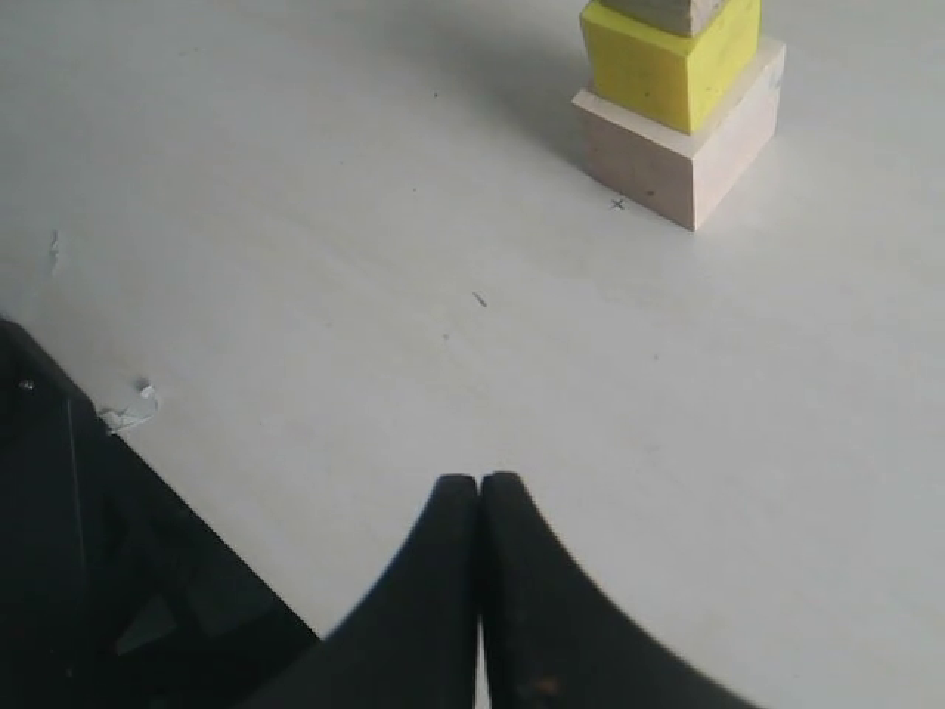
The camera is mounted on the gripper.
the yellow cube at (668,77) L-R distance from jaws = 9.5 centimeters right
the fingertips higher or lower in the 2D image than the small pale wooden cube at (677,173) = Lower
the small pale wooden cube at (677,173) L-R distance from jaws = 11.5 centimeters right
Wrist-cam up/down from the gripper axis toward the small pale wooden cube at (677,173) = Up
